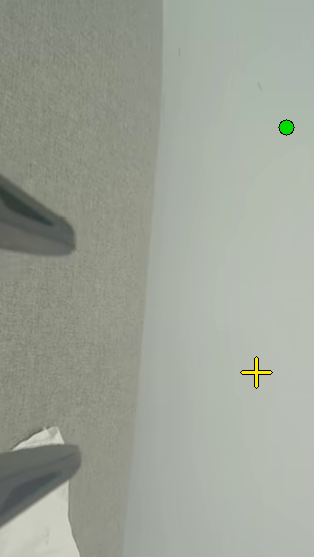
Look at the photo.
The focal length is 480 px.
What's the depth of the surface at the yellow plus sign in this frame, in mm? 601
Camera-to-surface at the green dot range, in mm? 639
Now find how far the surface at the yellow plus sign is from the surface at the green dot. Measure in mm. 298
